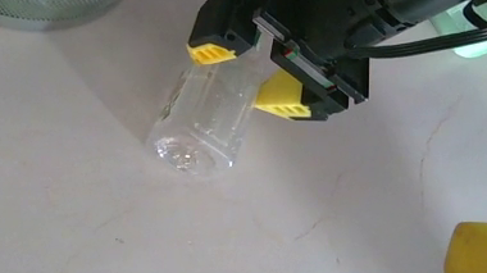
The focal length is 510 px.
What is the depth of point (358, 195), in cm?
46.3
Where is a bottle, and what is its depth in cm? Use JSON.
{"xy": [198, 135], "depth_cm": 36.8}
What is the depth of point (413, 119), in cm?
54.4
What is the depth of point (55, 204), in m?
0.34
